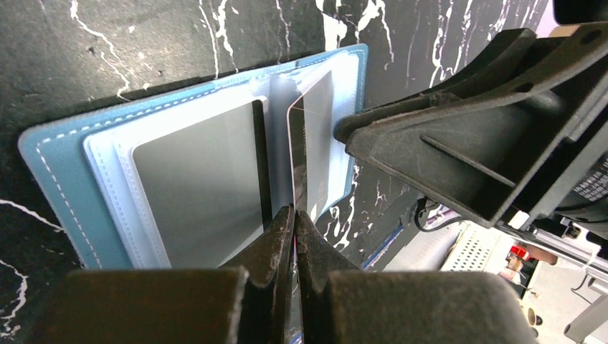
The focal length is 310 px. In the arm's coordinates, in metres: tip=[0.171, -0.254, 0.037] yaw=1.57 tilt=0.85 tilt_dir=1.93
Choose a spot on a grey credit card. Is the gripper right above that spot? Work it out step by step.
Grey credit card: at (201, 165)
Going straight down, the gripper lands at: (276, 200)
Offset right in the picture ≈ -0.033 m
Offset up in the picture ≈ 0.036 m
Picture right, in the arm's axes = (cos(yaw), sin(yaw)) = (cos(1.57), sin(1.57)) = (0.001, 1.000)
Picture up, in the arm's axes = (-sin(yaw), cos(yaw)) = (-1.000, 0.001)
Move = offset right × picture right + offset up × picture up = -0.033 × (0.001, 1.000) + 0.036 × (-1.000, 0.001) = (-0.036, -0.033) m
New position = tip + move = (0.171, -0.254) + (-0.036, -0.033) = (0.135, -0.287) m
Distance to move = √((-0.036)² + (-0.033)²) = 0.049 m
Lined up (within 0.02 m)? 0.049 ≥ 0.02, so no
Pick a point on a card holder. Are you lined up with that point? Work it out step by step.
Card holder: at (79, 150)
Going straight down, the gripper lands at: (276, 200)
Offset right in the picture ≈ -0.068 m
Offset up in the picture ≈ 0.056 m
Picture right, in the arm's axes = (cos(yaw), sin(yaw)) = (cos(1.57), sin(1.57)) = (0.001, 1.000)
Picture up, in the arm's axes = (-sin(yaw), cos(yaw)) = (-1.000, 0.001)
Move = offset right × picture right + offset up × picture up = -0.068 × (0.001, 1.000) + 0.056 × (-1.000, 0.001) = (-0.056, -0.068) m
New position = tip + move = (0.171, -0.254) + (-0.056, -0.068) = (0.115, -0.322) m
Distance to move = √((-0.056)² + (-0.068)²) = 0.088 m
Lined up (within 0.02 m)? 0.088 ≥ 0.02, so no
